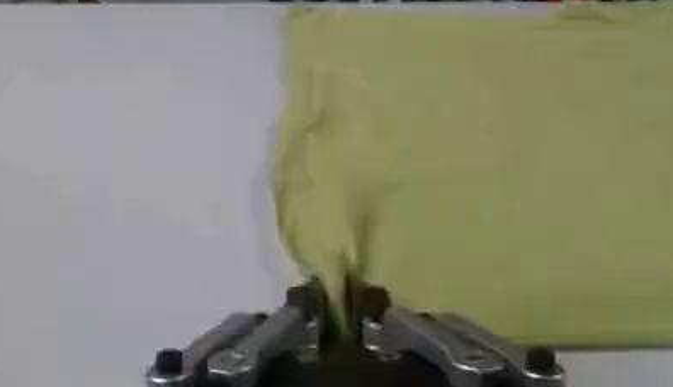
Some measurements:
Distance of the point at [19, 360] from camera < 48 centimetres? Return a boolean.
True
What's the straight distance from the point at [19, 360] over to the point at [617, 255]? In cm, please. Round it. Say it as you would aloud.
Twenty-three centimetres.
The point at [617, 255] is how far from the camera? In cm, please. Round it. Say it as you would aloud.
Twenty-three centimetres.
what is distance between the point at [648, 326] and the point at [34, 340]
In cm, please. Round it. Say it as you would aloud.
Twenty-two centimetres.
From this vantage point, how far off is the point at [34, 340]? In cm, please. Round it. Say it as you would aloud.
Twenty centimetres.
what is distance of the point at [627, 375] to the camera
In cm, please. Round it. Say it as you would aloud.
Twenty centimetres.
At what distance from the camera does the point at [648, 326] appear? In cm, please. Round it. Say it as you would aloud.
Twenty-one centimetres.
